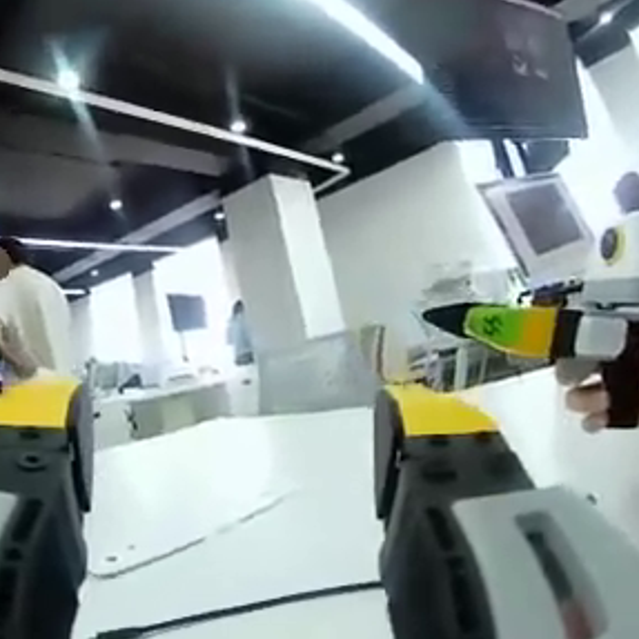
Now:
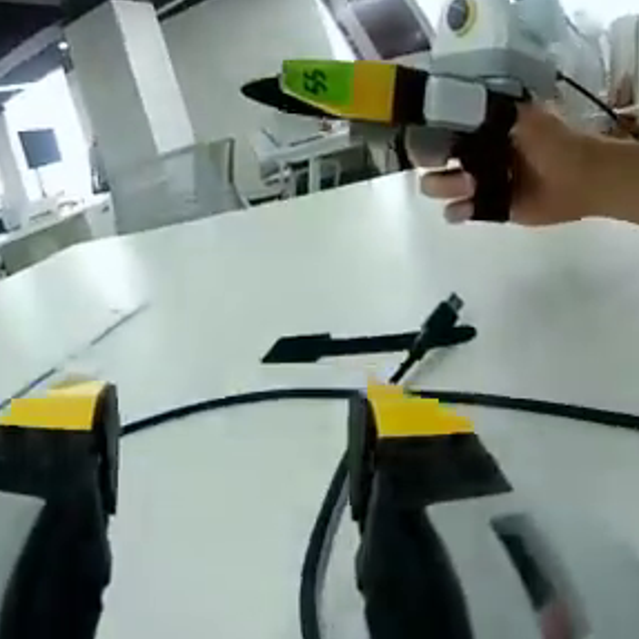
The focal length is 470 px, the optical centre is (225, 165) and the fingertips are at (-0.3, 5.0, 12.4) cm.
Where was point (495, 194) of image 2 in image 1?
[628, 407]
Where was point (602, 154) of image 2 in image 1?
out of view
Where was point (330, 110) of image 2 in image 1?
[502, 348]
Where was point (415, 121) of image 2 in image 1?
[567, 355]
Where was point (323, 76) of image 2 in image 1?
[500, 322]
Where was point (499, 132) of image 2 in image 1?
[635, 354]
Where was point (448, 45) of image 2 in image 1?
[600, 272]
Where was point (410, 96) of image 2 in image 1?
[566, 334]
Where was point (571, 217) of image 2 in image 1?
out of view
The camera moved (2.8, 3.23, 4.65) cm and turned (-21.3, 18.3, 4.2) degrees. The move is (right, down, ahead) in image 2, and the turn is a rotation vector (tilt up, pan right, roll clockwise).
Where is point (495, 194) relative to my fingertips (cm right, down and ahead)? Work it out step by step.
In image 1: (628, 407)
Lens distortion: too large to triangulate
Estimated depth ≈ 26.3 cm
Right of the camera ≈ 17.1 cm
Down from the camera ≈ 1.9 cm
From the fingertips = (right, down, depth) - fingertips = (17.1, 1.9, 26.3) - (-0.3, 5.0, 12.4) = (17.4, -3.1, 13.9) cm
Would the fingertips close on that exact spot? no
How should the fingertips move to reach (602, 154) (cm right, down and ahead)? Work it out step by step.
In image 1: out of view, so can't triangulate
Estimated depth ≈ 21.3 cm
Right of the camera ≈ 22.4 cm
Down from the camera ≈ -0.6 cm
From the fingertips = (right, down, depth) - fingertips = (22.4, -0.6, 21.3) - (-0.3, 5.0, 12.4) = (22.7, -5.6, 8.9) cm
Would the fingertips close on that exact spot? no
